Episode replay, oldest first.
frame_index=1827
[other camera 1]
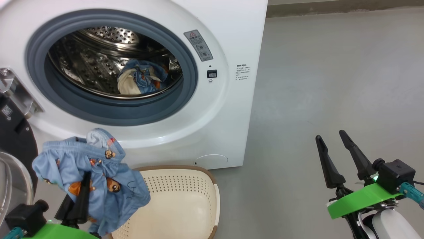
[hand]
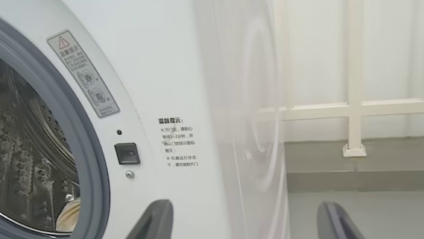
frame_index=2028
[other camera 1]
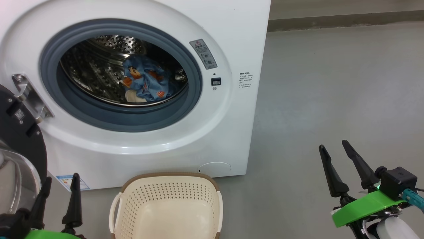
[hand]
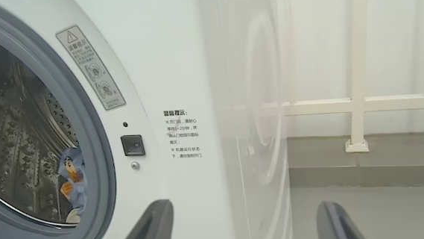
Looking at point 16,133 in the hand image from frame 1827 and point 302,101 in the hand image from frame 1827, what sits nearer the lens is point 16,133 in the hand image from frame 1827.
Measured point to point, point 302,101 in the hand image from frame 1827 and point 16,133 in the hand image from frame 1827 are 88.9 centimetres apart.
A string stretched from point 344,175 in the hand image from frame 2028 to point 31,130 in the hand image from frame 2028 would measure 87.5 centimetres.
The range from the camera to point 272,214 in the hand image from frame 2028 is 54.4 centimetres.
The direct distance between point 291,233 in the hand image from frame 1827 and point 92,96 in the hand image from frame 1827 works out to 75.2 centimetres.
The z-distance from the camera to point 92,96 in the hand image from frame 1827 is 34.8 centimetres.
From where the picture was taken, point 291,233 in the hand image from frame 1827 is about 94.3 centimetres away.
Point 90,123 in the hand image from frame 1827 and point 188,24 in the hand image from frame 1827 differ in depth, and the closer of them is point 188,24 in the hand image from frame 1827.
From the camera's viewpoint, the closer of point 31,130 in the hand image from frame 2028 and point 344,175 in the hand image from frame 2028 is point 31,130 in the hand image from frame 2028.
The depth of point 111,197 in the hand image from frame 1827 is 38.0 centimetres.
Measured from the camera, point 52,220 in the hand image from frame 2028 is 58.3 centimetres away.
